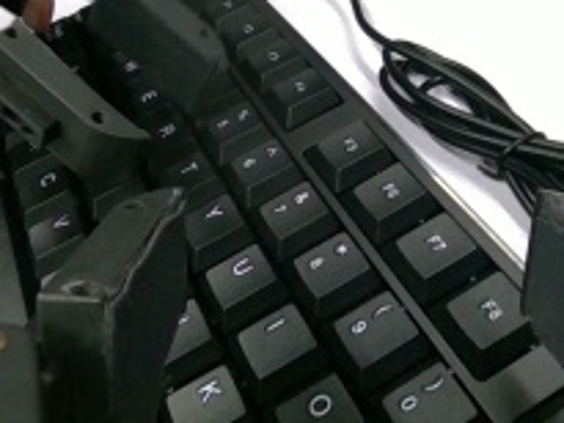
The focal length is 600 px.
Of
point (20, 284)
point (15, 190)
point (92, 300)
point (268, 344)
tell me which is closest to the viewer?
point (92, 300)

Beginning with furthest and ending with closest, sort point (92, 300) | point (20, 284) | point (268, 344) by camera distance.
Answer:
1. point (20, 284)
2. point (268, 344)
3. point (92, 300)

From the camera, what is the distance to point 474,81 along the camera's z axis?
185 mm

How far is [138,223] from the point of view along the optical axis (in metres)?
0.08

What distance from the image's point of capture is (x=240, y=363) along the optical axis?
0.13 m

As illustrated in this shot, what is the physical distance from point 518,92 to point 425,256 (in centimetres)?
8.5

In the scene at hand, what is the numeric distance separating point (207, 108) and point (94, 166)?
4.0cm

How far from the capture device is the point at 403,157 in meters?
0.15

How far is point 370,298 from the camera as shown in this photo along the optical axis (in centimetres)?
13.2

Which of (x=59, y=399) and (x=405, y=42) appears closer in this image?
(x=59, y=399)

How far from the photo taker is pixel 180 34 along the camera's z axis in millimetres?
163

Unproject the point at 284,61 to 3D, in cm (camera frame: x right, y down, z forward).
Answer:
(0.1, -4.7, 18.4)

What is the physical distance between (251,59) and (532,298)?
0.12 m

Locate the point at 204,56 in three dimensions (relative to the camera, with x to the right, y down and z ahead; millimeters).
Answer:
(-21, -43, 163)

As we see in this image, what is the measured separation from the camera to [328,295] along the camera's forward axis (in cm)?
13.3

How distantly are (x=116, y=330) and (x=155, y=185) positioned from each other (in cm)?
11.0

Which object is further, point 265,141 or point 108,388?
point 265,141

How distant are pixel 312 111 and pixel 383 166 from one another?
30mm

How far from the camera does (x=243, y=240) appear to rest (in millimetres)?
150

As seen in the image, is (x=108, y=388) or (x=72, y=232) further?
(x=72, y=232)

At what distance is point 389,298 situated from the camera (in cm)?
12.8

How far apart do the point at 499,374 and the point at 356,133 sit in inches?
2.82

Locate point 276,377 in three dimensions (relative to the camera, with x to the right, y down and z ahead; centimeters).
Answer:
(-0.1, 3.4, 12.5)
